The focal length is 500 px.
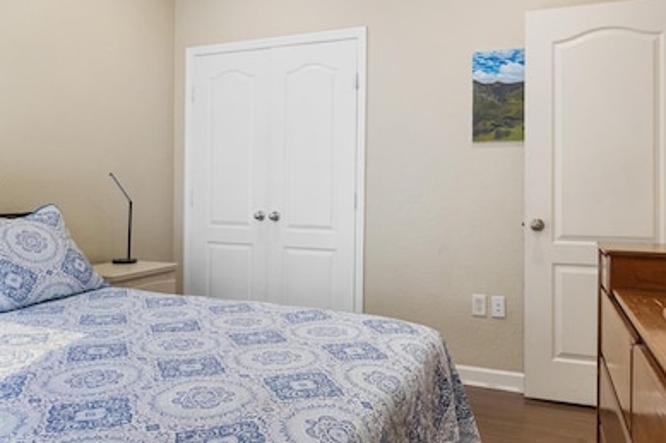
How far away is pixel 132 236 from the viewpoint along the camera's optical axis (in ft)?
11.4

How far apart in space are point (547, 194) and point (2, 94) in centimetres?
293

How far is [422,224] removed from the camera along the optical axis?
311 centimetres

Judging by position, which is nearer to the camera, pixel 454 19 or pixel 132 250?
pixel 454 19

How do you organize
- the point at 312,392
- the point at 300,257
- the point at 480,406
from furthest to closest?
the point at 300,257 → the point at 480,406 → the point at 312,392

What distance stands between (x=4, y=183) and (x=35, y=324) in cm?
117

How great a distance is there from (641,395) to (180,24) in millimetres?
3672

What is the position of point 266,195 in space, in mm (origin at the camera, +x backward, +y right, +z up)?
(-3501, -469, 190)

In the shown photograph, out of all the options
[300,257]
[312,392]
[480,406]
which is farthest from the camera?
[300,257]

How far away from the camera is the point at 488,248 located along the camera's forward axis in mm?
2958

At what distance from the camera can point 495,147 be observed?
9.52ft

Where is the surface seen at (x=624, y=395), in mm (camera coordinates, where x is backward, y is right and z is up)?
(-1369, 768, -455)

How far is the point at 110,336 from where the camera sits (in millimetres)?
1664

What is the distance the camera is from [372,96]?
317 centimetres

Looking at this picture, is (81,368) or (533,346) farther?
(533,346)

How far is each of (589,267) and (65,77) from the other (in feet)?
10.2

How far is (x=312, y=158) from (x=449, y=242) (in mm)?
1051

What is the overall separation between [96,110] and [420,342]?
99.0 inches

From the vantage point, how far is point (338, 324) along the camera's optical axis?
185 centimetres

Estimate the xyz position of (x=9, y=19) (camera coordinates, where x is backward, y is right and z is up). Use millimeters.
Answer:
(-2517, -1696, 1063)

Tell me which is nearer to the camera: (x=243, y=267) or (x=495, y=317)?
(x=495, y=317)

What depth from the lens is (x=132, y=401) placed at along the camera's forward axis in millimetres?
1178

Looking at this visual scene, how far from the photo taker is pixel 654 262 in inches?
59.6
